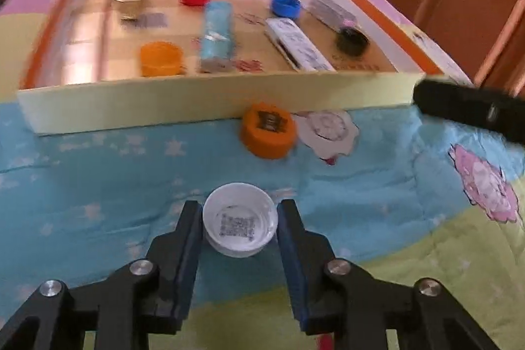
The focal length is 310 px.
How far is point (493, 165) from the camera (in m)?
0.199
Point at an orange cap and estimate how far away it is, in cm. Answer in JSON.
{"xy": [267, 127], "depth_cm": 16.4}
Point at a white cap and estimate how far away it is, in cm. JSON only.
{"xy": [239, 214], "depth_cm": 12.3}
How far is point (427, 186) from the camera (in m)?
0.169
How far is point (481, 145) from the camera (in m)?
0.213
